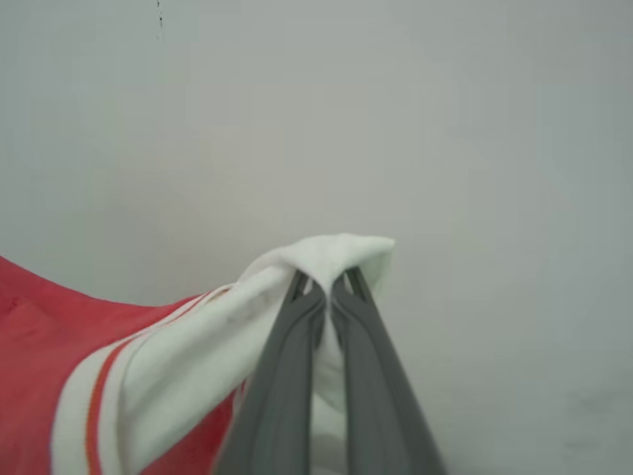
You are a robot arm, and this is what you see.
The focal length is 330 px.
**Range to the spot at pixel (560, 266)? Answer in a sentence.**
The z-distance from the camera to the spot at pixel (560, 266) is 38.9 cm.

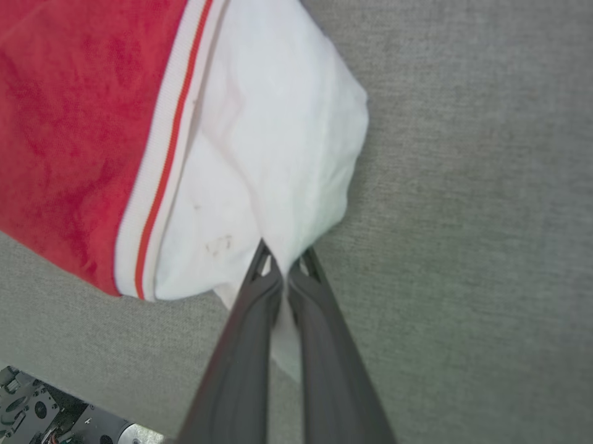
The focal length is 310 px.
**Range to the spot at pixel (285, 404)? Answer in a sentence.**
The z-distance from the camera to the spot at pixel (285, 404) is 12.6 cm.

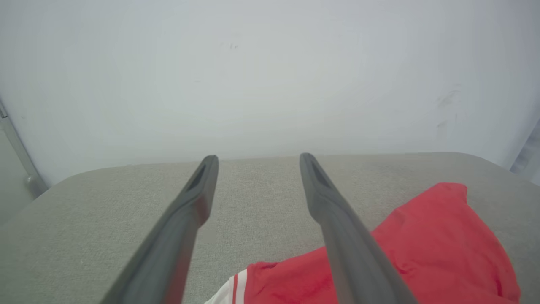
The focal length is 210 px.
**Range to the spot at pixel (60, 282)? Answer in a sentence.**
The z-distance from the camera to the spot at pixel (60, 282) is 22.6 cm.

